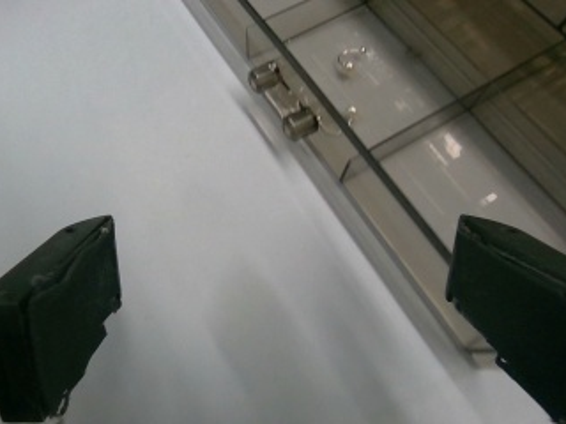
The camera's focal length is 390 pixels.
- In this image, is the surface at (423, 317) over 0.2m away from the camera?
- no
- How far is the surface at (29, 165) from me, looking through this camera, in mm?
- 146mm from the camera.
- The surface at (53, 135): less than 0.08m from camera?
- no
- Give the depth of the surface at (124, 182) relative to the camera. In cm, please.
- I'd estimate 14.7cm.
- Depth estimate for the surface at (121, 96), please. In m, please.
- Close to 0.161m.
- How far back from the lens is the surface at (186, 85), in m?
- Roughly 0.166m from the viewpoint.
